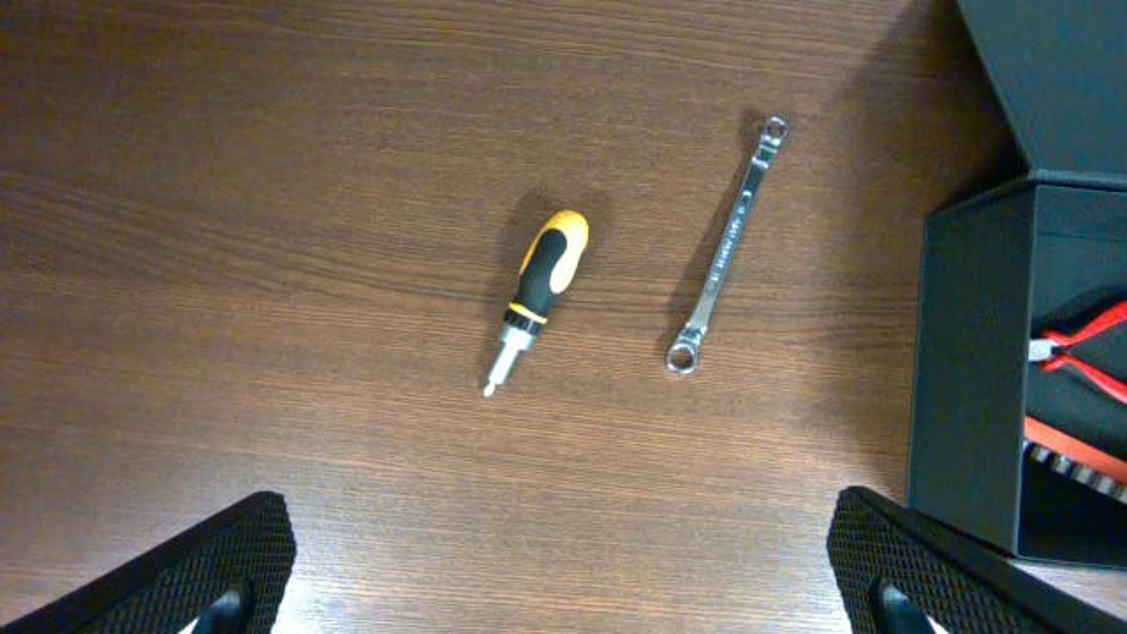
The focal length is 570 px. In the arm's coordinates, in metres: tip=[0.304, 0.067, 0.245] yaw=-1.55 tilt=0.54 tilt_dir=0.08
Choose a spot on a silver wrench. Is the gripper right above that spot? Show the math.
Silver wrench: at (682, 354)
Spot straight below the gripper: (577, 408)
Error right in the image: about 0.064 m
Error up in the image: about 0.033 m
Image right, in the arm's axes = (cos(yaw), sin(yaw)) = (cos(-1.55), sin(-1.55)) = (0.021, -1.000)
Image up, in the arm's axes = (-sin(yaw), cos(yaw)) = (1.000, 0.021)
Move = error right * image right + error up * image up = 0.064 * (0.021, -1.000) + 0.033 * (1.000, 0.021) = (0.034, -0.063) m
New position = tip + move = (0.304, 0.067) + (0.034, -0.063) = (0.338, 0.004) m
Distance to move = sqrt(0.034^2 + (-0.063)^2) = 0.072 m
Lined up (within 0.02 m)? 0.072 >= 0.02, so no
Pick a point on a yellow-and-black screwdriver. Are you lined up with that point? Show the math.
Yellow-and-black screwdriver: at (557, 247)
Spot straight below the gripper: (577, 408)
Error right in the image: about -0.011 m
Error up in the image: about 0.092 m
Image right, in the arm's axes = (cos(yaw), sin(yaw)) = (cos(-1.55), sin(-1.55)) = (0.021, -1.000)
Image up, in the arm's axes = (-sin(yaw), cos(yaw)) = (1.000, 0.021)
Move = error right * image right + error up * image up = -0.011 * (0.021, -1.000) + 0.092 * (1.000, 0.021) = (0.092, 0.013) m
New position = tip + move = (0.304, 0.067) + (0.092, 0.013) = (0.396, 0.080) m
Distance to move = sqrt(0.092^2 + 0.013^2) = 0.093 m
Lined up (within 0.02 m)? 0.093 >= 0.02, so no
